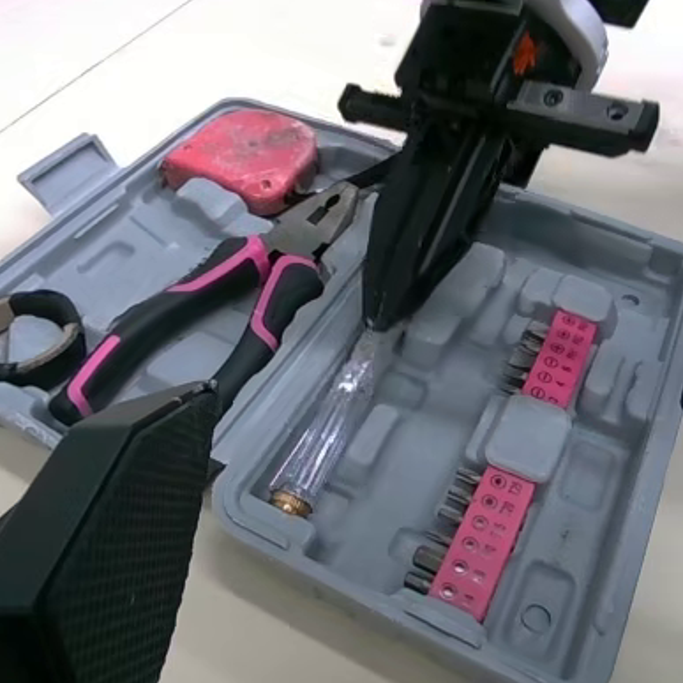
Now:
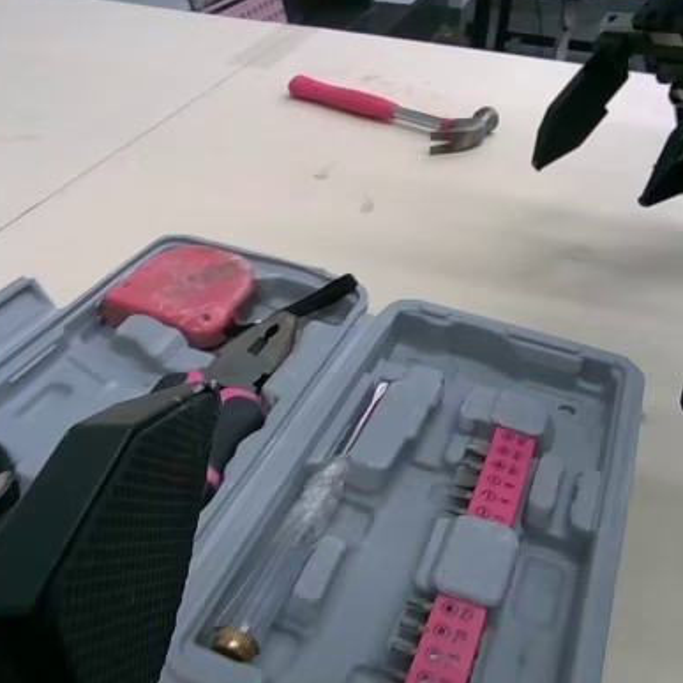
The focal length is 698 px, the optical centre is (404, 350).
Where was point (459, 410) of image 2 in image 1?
[520, 291]
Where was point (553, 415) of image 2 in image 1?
[616, 303]
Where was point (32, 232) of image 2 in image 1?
[93, 89]
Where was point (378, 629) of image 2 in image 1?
[427, 495]
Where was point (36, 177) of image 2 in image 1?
[96, 33]
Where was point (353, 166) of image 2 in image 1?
hidden
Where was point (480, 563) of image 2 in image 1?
[532, 441]
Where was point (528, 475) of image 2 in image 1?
[586, 361]
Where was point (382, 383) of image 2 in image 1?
hidden
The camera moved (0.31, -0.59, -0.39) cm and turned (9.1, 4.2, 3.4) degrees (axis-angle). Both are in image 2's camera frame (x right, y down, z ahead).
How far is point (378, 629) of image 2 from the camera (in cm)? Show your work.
In image 1: (427, 495)
Lens distortion: small
With the camera's turn undone = (427, 495) rotated by (-9.1, -4.2, -3.4) degrees = (388, 615)
Parallax in y = 615 - 629 = -14 px
Pixels from centre = 615 - 350 = 265 px
Depth = (focal length * move down - pixels from centre * move ahead) / parallax = (698 * (-0.59) - 265 * (-0.39)) / (-14) = (-411.82 - (-103.35)) / (-14) = -308.47 / (-14) = 22.0 cm
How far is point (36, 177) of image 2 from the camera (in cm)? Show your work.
In image 1: (96, 33)
Lens distortion: small
With the camera's turn undone = (96, 33) rotated by (-9.1, -4.2, -3.4) degrees = (37, 170)
Parallax in y = 170 - 177 = -7 px, too small to triangulate
Depth by eye ~ 45.5 cm
